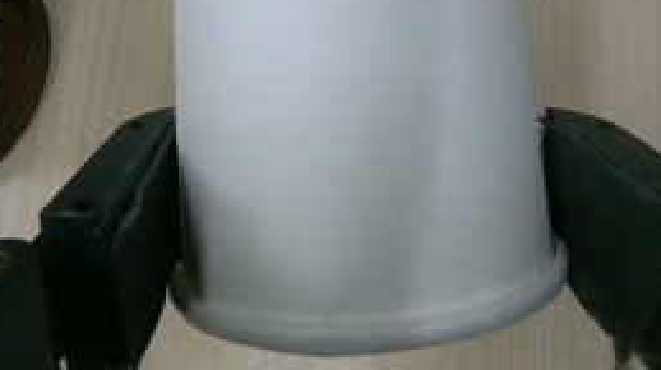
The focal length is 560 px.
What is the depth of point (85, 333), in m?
0.068
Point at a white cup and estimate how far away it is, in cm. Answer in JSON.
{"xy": [368, 246], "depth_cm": 7.0}
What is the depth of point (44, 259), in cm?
6.5
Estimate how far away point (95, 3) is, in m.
0.229
